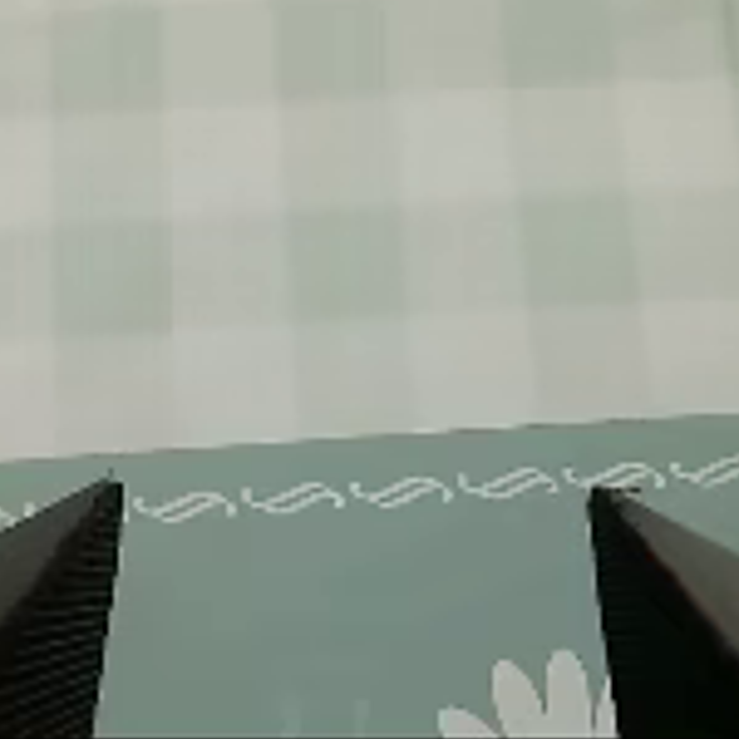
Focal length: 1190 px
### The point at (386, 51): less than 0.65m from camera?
Yes.

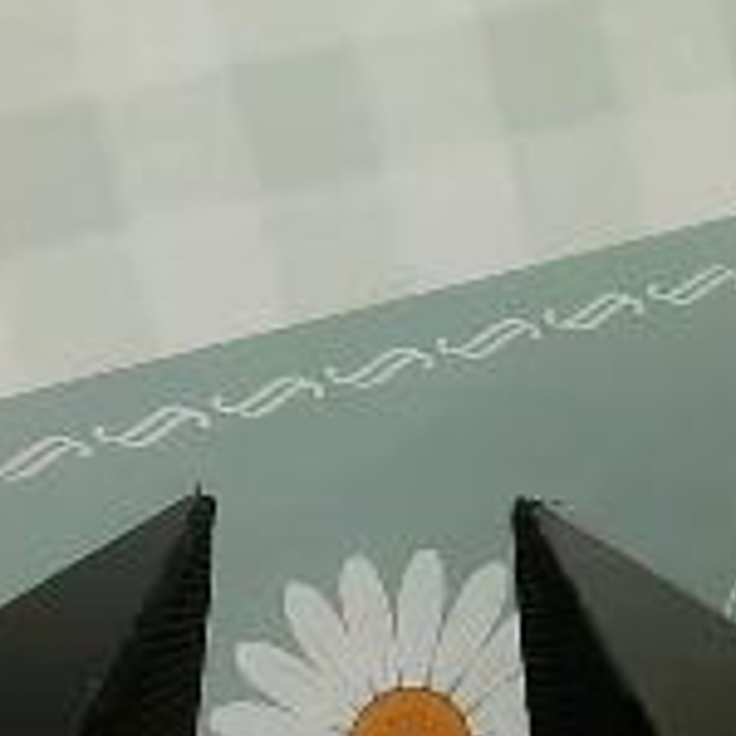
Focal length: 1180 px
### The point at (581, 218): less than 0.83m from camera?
Yes.

